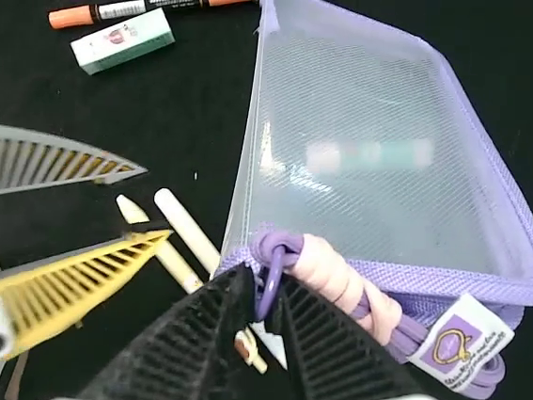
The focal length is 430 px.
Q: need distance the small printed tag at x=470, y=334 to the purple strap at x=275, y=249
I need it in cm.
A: Roughly 8.7 centimeters.
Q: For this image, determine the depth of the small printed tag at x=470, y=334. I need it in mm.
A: Maybe 161 millimeters.
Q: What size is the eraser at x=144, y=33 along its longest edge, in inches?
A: 2.4 inches, roughly.
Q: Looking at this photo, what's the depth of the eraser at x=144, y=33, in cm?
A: Maybe 27.0 centimeters.
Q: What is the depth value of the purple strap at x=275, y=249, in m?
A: About 0.128 meters from the camera.
